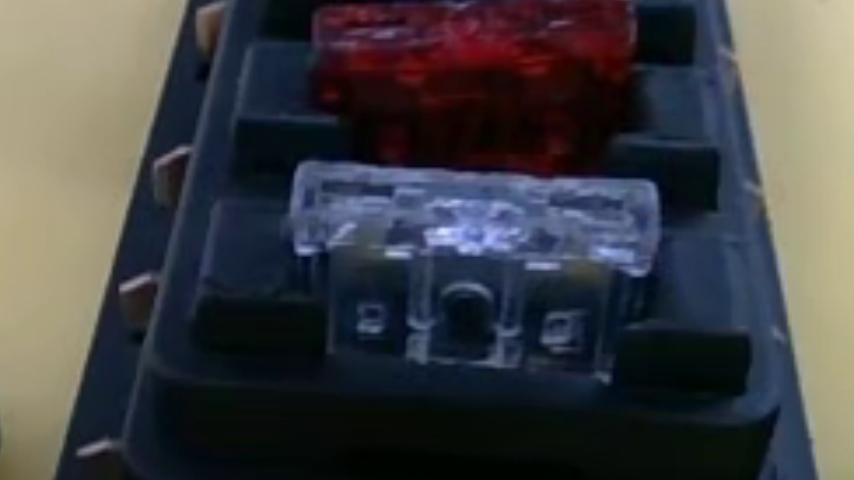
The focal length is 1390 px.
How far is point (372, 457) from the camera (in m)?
0.079
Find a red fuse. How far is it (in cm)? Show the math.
Location: (446, 82)
Edge pixels: (313, 80), (628, 80)
Apparent size = 628 - 313 = 315 px
Real size ≈ 2.2 cm
Depth = focal length × real size / apparent size = 1390 × 2.2 / 315 = 9.7 cm
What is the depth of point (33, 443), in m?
0.106
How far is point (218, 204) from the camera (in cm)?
8.3
